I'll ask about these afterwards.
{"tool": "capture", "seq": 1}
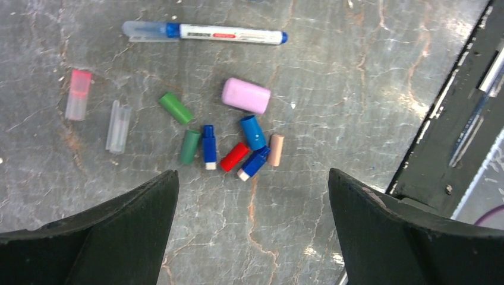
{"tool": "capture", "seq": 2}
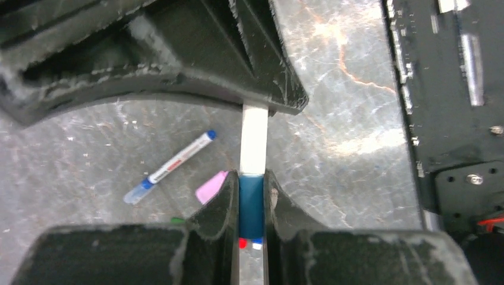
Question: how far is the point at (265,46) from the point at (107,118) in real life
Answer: 9.8 inches

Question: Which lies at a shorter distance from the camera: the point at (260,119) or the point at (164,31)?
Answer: The point at (164,31) is nearer the lens.

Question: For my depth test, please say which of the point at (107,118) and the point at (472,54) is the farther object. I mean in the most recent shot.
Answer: The point at (107,118).

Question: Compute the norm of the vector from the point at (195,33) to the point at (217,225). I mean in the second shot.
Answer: It comes to 2.6 inches.

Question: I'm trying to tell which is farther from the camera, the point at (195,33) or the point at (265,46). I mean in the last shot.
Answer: The point at (265,46), I'd say.

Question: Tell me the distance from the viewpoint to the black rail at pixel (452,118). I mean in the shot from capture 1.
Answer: Looks like 12.2 inches.

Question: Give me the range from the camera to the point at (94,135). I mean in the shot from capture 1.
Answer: Somewhere near 8.6 inches.

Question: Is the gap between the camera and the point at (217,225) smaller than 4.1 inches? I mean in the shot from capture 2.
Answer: yes

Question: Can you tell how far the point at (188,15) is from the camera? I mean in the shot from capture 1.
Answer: 8.4 inches or so.

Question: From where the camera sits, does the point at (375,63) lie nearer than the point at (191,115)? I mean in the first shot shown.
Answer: no

